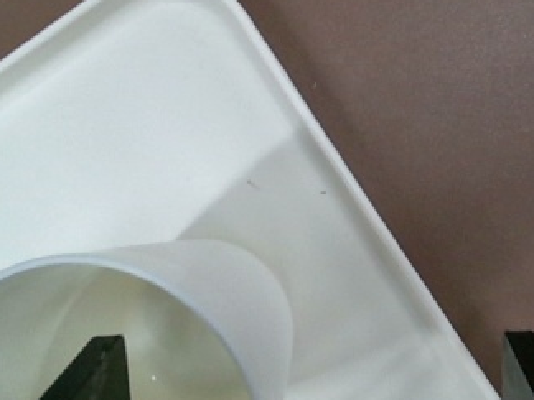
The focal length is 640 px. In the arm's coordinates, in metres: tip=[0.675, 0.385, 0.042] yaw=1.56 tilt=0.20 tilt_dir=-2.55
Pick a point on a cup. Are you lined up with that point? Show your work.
Cup: pixel (213, 290)
Going straight down, the gripper lands at: (336, 303)
Error right in the image ≈ -0.024 m
Error up in the image ≈ 0.015 m
Image right, in the arm's axes = (cos(yaw), sin(yaw)) = (cos(1.56), sin(1.56)) = (0.011, 1.000)
Image up, in the arm's axes = (-sin(yaw), cos(yaw)) = (-1.000, 0.011)
Move = error right × image right + error up × image up = -0.024 × (0.011, 1.000) + 0.015 × (-1.000, 0.011) = (-0.015, -0.024) m
Target = tip + move = (0.675, 0.385) + (-0.015, -0.024) = (0.660, 0.361) m
Length of the move = √((-0.015)² + (-0.024)²) = 0.028 m
Lined up (within 0.02 m)? 0.028 ≥ 0.02, so no
